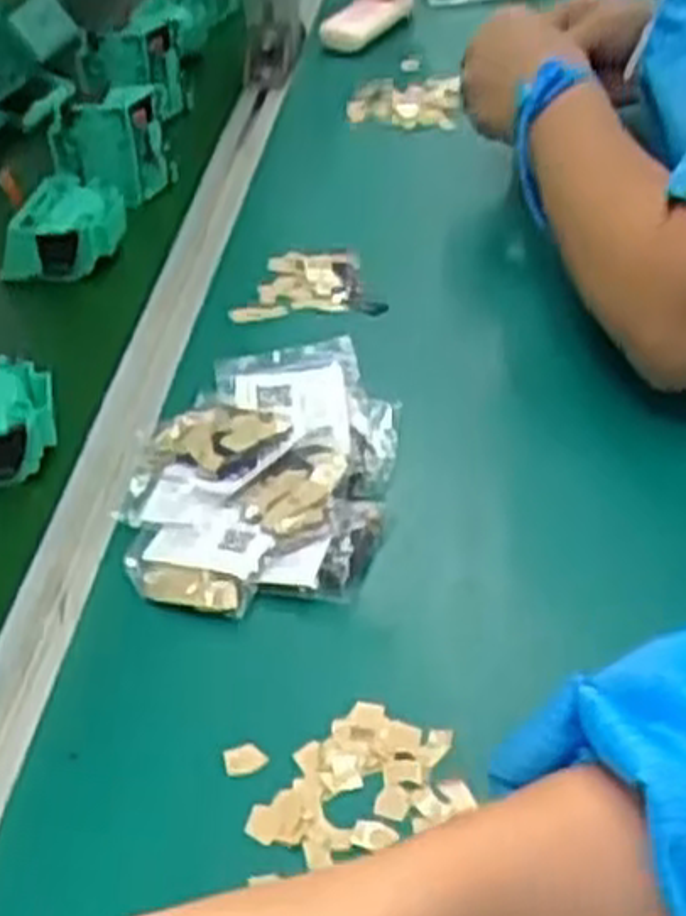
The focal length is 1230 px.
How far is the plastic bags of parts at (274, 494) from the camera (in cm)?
64.4
